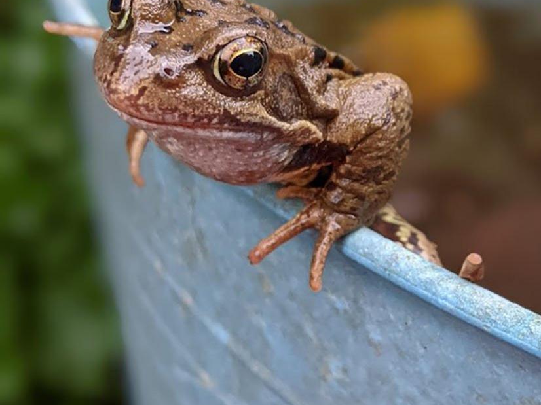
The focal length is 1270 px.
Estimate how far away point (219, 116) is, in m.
0.121
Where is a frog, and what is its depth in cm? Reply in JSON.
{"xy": [257, 110], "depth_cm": 12.4}
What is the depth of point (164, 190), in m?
0.125
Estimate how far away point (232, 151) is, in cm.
12.1
